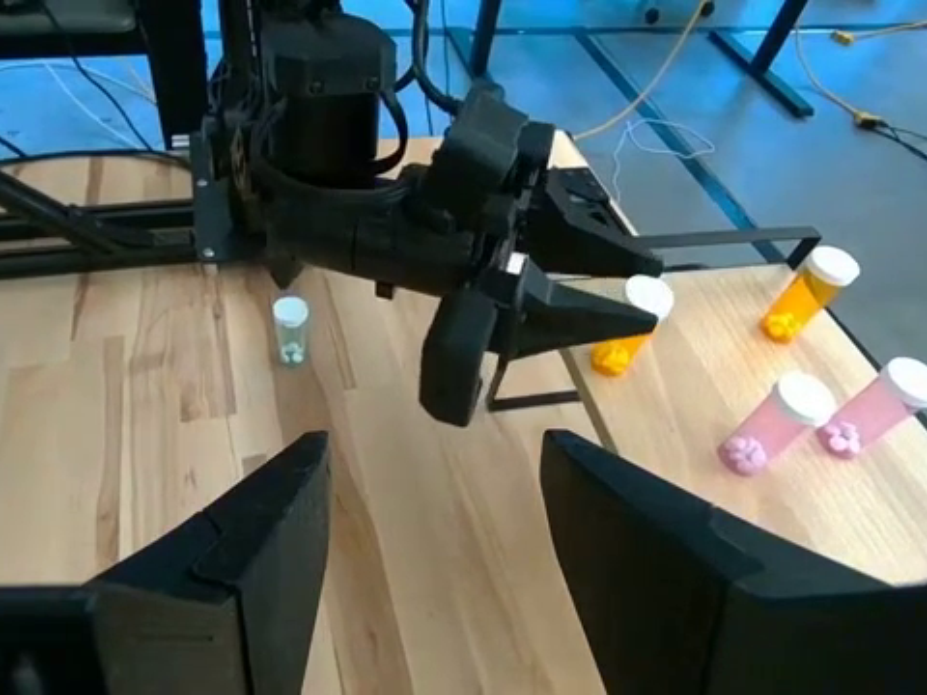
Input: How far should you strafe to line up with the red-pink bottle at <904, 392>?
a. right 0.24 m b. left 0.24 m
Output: a
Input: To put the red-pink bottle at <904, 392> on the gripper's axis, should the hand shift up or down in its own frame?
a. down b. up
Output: a
